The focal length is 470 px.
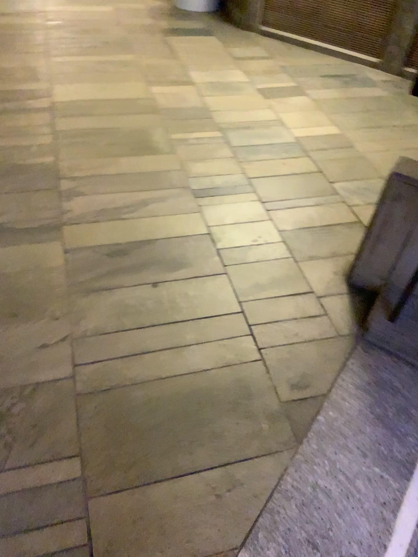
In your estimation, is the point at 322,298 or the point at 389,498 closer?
the point at 389,498

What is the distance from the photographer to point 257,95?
121 inches

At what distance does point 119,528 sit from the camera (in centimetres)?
115

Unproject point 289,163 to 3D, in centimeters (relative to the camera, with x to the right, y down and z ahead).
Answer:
(44, -59, 249)

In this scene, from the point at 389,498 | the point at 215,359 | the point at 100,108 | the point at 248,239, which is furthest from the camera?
the point at 100,108

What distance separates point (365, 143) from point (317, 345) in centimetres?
157

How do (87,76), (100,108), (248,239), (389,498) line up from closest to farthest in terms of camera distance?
(389,498)
(248,239)
(100,108)
(87,76)

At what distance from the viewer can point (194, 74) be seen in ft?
10.7

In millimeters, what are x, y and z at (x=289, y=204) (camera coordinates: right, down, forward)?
(386, -323, 2209)

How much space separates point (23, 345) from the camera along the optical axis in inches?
59.6

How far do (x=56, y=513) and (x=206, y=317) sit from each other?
0.76 metres

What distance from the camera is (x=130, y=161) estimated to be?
2371 mm

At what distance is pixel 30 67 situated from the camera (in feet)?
10.2

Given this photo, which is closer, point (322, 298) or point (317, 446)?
point (317, 446)

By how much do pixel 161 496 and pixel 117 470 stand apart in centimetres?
14

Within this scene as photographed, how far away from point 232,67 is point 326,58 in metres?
0.79

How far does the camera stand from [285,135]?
2715 millimetres

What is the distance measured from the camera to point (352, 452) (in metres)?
1.34

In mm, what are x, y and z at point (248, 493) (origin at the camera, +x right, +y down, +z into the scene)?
(107, 589, 1239)

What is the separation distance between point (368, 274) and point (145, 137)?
1461 mm

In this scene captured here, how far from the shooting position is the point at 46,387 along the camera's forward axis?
1.41 metres

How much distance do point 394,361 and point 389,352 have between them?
3 cm

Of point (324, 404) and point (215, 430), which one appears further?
point (324, 404)
